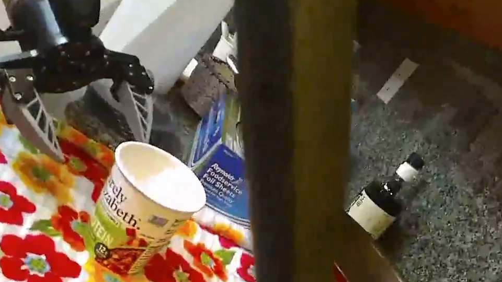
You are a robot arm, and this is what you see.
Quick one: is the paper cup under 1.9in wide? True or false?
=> False.
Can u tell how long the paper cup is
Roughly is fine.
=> 4in.
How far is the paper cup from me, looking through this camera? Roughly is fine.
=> 16in.
